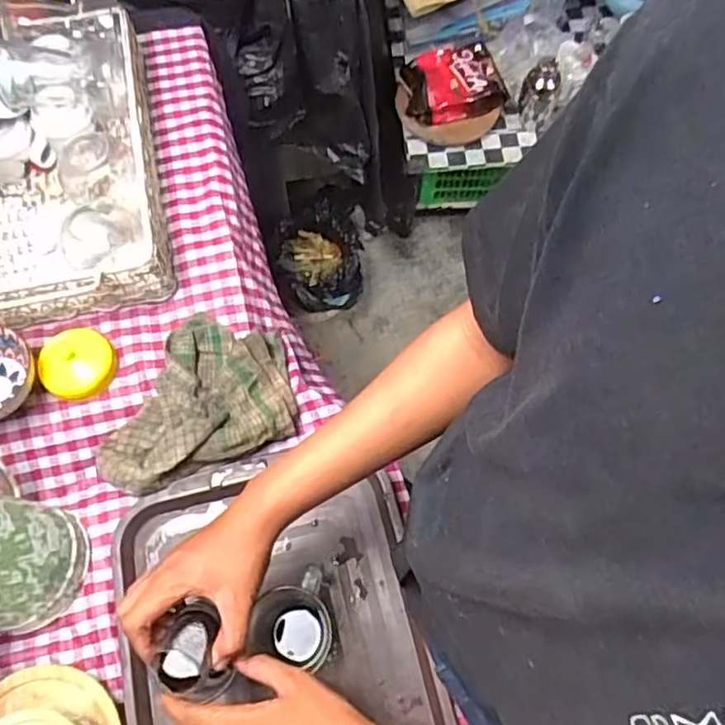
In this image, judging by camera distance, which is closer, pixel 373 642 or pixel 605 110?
pixel 605 110

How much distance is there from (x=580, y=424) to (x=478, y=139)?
1190 mm

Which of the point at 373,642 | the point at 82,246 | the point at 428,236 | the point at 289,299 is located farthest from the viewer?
the point at 428,236

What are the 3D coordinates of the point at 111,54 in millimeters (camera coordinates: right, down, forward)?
(-324, -396, 832)

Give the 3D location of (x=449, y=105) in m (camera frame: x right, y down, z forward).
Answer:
(0.176, -0.520, 1.306)

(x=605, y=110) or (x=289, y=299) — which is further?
(x=289, y=299)

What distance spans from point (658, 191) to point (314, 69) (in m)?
0.999

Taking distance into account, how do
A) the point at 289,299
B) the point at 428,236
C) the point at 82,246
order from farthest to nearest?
1. the point at 428,236
2. the point at 289,299
3. the point at 82,246

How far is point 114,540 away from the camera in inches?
27.31

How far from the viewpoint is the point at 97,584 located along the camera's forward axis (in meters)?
0.684

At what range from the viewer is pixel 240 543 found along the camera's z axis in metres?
0.504

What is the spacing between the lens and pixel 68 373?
0.716 metres

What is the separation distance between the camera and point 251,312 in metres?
0.780

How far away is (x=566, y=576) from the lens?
30.0cm

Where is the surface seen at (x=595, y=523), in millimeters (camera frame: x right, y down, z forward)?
(100, 70, 278)

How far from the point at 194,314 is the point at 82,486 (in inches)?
9.21

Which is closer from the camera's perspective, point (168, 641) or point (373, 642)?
point (168, 641)

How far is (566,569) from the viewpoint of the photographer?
30.1cm

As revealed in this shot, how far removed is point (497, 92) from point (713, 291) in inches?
48.85

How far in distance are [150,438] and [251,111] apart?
2.264 ft

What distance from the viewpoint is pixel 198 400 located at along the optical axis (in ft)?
2.367

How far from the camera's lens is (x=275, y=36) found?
1.090 meters

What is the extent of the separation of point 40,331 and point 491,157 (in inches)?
38.41
